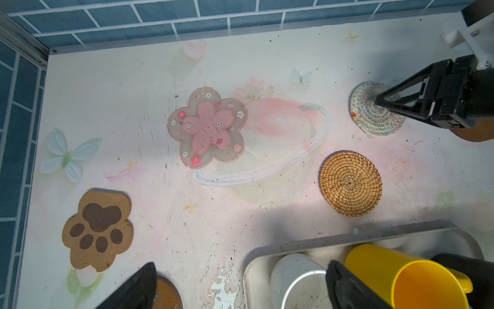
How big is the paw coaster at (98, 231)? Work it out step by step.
Actual size ≈ 12.3 cm
Edges: (64, 226), (133, 235)
Apparent size = √((133 - 64)² + (235 - 226)²) = 70 px
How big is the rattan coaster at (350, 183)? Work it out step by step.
Actual size ≈ 10.6 cm
Edges: (330, 204), (371, 162)
Apparent size = √((371 - 330)² + (204 - 162)²) = 59 px
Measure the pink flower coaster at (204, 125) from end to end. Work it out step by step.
Actual size ≈ 14.9 cm
Edges: (170, 134), (247, 118)
Apparent size = √((247 - 170)² + (134 - 118)²) = 79 px
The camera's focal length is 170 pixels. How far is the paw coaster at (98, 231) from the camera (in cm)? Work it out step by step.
Distance = focal length · actual size / apparent size = 170 · 12.3 / 70 = 29.9 cm
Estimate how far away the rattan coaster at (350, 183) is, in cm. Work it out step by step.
Distance = focal length · actual size / apparent size = 170 · 10.6 / 59 = 30.5 cm
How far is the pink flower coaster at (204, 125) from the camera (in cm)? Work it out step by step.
Distance = focal length · actual size / apparent size = 170 · 14.9 / 79 = 32.1 cm
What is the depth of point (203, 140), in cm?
32.5
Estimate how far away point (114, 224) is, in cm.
29.6
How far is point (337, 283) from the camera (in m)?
0.082
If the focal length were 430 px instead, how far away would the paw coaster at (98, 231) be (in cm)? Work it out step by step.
Distance = focal length · actual size / apparent size = 430 · 12.3 / 70 = 75.6 cm
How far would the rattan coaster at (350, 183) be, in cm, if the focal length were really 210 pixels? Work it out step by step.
Distance = focal length · actual size / apparent size = 210 · 10.6 / 59 = 37.7 cm
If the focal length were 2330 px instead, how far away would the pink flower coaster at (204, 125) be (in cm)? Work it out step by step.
Distance = focal length · actual size / apparent size = 2330 · 14.9 / 79 = 439.5 cm
